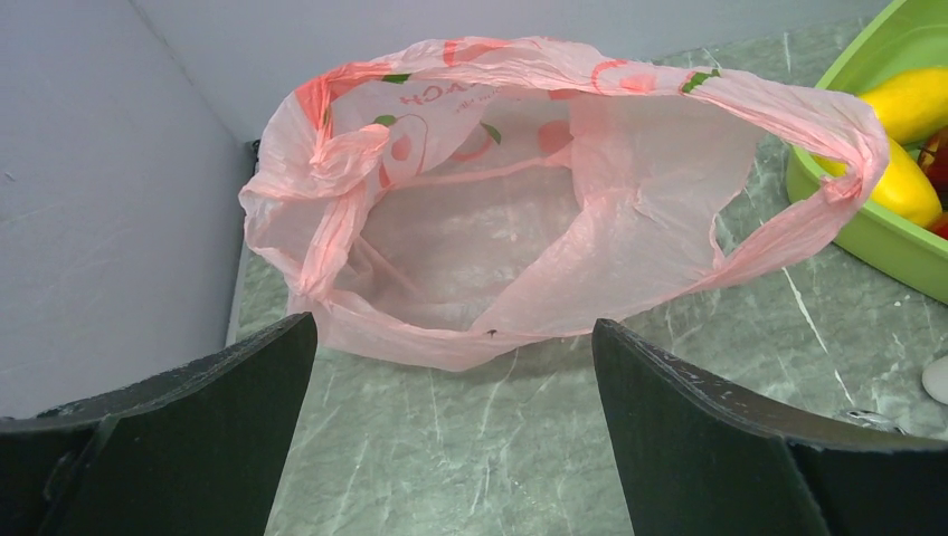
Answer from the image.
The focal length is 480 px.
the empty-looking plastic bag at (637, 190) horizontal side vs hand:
right
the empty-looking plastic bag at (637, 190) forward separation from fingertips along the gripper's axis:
213 millimeters
